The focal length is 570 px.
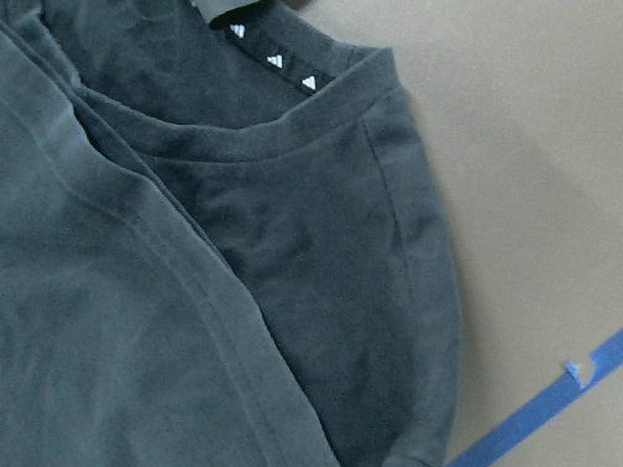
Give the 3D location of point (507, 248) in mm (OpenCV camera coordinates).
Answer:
(75, 6, 219)

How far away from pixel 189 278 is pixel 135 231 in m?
0.031

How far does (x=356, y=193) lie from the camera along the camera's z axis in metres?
0.221

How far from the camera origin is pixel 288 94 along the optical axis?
23.3cm

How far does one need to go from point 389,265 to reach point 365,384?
4.5 centimetres

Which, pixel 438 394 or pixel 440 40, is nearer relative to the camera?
pixel 438 394

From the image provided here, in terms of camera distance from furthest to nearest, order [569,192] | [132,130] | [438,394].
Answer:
[132,130], [569,192], [438,394]

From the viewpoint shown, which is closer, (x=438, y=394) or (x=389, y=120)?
(x=438, y=394)

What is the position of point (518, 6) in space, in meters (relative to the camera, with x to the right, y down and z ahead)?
(0.079, -0.087, 0.221)

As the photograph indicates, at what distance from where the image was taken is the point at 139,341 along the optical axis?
0.728ft

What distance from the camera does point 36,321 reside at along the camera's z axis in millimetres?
239

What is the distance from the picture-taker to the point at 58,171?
0.773 ft

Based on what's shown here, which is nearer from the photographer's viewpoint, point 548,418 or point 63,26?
point 548,418

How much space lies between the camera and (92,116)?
0.786 ft

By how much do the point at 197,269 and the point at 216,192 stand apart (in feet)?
0.108

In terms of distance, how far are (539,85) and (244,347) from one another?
150mm

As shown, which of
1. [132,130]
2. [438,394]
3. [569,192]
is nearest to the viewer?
[438,394]

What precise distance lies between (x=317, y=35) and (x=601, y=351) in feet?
0.537

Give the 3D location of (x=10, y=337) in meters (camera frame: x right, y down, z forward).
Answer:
(-0.128, 0.044, 0.243)

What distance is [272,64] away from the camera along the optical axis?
0.774ft

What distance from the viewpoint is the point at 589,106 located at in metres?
0.215

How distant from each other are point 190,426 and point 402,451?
0.080 meters

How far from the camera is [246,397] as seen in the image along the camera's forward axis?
8.17 inches
